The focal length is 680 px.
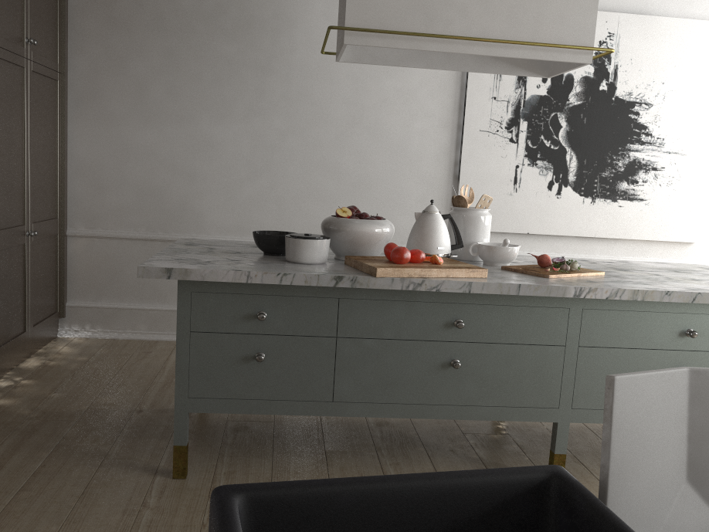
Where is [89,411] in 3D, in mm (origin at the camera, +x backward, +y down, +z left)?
(-2811, 602, 1094)

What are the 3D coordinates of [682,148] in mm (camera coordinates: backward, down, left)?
(-4166, -710, -1983)

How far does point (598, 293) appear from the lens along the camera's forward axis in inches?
87.3

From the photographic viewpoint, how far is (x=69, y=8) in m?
3.76

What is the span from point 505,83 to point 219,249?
7.30ft

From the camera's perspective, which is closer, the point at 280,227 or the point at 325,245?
the point at 325,245

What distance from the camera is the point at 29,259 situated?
11.2 ft

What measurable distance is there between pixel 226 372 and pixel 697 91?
341 cm

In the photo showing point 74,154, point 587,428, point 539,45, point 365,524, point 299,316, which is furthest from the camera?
point 74,154

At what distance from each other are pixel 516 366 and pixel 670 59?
2.70 m

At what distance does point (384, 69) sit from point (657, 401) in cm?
315

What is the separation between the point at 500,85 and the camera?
13.1 feet

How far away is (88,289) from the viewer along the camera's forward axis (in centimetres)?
398

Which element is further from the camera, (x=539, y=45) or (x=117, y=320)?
(x=117, y=320)

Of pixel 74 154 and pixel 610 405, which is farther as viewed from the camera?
pixel 74 154

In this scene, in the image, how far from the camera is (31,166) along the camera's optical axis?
133 inches

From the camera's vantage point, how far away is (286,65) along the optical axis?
391 cm

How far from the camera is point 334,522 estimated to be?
99 cm

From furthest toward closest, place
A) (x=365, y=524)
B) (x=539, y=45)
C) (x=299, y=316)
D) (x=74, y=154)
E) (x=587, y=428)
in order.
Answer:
(x=74, y=154) > (x=587, y=428) > (x=539, y=45) > (x=299, y=316) > (x=365, y=524)

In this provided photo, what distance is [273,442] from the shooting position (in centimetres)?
262

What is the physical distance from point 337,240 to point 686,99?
280 cm

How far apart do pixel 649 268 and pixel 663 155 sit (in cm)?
159

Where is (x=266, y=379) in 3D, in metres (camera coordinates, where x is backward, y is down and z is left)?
(-2.24, 0.37, 0.29)
